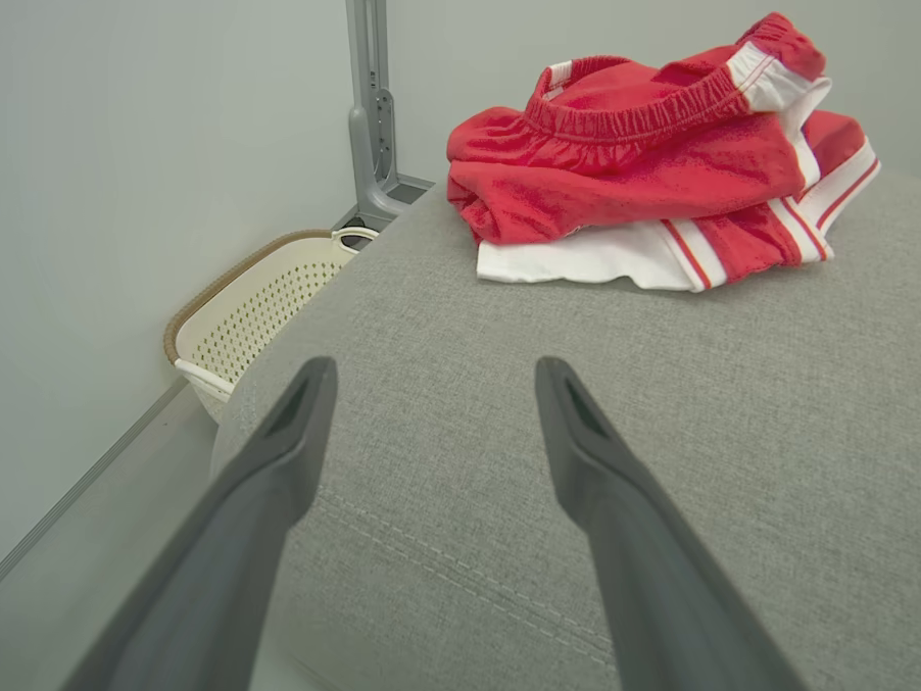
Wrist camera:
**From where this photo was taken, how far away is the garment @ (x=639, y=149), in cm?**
roughly 27 cm

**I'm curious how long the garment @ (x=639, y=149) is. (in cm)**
roughly 24 cm

